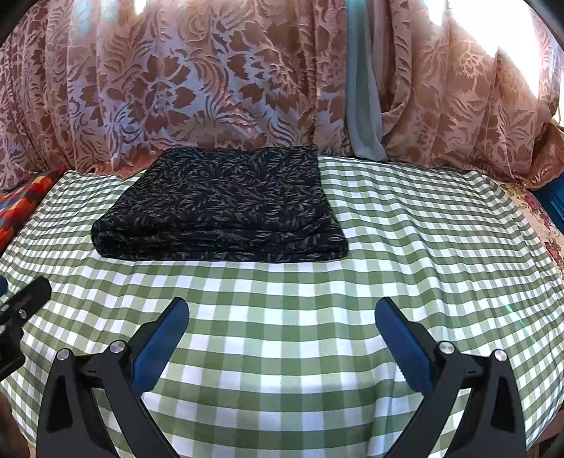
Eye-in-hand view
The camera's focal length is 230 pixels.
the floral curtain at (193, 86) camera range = 0.345 meters.
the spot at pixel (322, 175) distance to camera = 0.361 meters.
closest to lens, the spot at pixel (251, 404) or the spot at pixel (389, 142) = The spot at pixel (251, 404).
